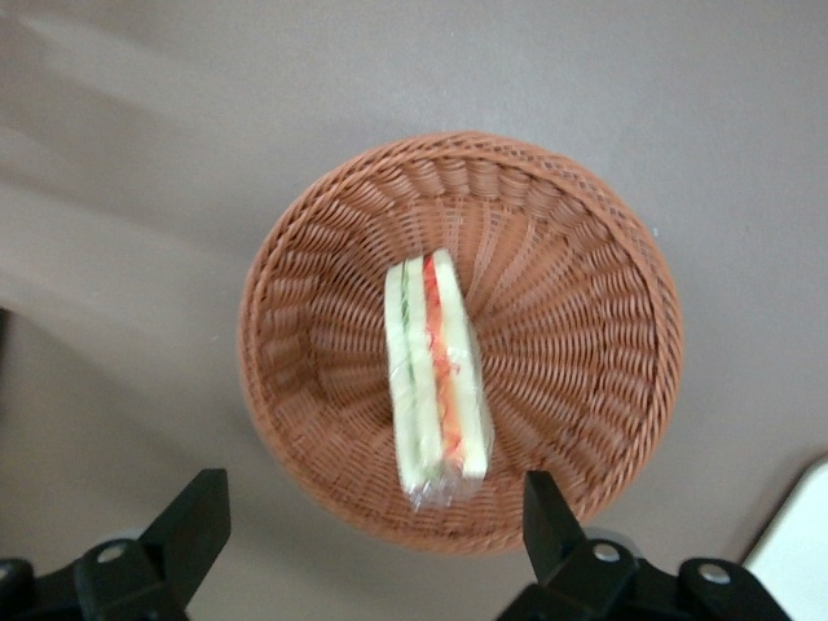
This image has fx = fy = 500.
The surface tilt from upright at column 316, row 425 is 34°.
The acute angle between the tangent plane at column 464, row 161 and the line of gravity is 28°.
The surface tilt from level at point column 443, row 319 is 42°.
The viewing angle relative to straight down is 14°.
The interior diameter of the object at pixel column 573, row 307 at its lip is 273mm.
